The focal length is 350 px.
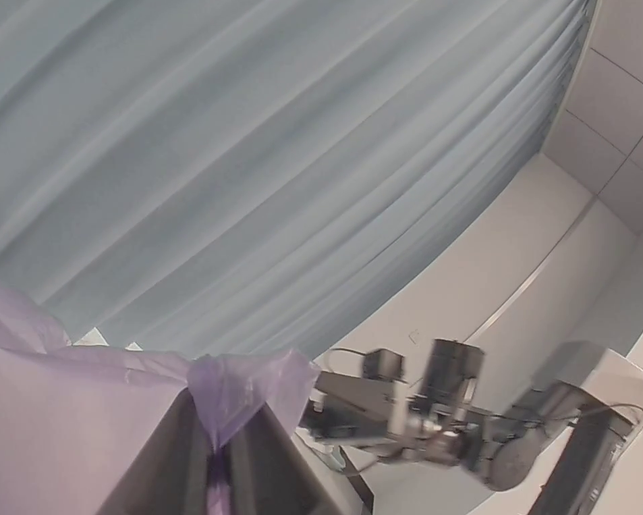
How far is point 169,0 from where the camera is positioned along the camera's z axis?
0.36m

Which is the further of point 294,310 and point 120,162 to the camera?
point 294,310

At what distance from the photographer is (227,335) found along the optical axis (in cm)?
131.0

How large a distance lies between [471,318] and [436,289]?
339 millimetres

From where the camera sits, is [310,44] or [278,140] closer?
[310,44]

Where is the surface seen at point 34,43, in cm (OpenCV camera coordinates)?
(-33.4, -25.8, 27.5)

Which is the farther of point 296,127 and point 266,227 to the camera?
point 266,227

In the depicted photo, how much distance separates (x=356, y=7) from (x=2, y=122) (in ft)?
2.08

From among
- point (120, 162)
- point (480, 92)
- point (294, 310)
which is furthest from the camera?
point (294, 310)

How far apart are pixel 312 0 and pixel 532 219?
2.72 m

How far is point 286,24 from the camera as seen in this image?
529 millimetres

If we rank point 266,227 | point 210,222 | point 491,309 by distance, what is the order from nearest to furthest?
point 210,222 → point 266,227 → point 491,309

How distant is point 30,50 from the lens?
28.0 cm

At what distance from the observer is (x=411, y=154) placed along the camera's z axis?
45.86 inches

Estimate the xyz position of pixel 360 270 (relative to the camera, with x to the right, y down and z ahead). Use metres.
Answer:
(0.186, 0.065, 1.715)

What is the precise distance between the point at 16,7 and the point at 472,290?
9.421 feet

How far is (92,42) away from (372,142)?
0.76 metres

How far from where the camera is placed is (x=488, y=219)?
2711 millimetres

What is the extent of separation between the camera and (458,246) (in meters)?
2.70

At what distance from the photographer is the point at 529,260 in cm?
261.6

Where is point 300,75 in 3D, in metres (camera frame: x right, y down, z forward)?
(-0.023, -0.313, 0.567)

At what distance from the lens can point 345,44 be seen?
1.903 ft

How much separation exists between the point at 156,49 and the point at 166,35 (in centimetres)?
2.5
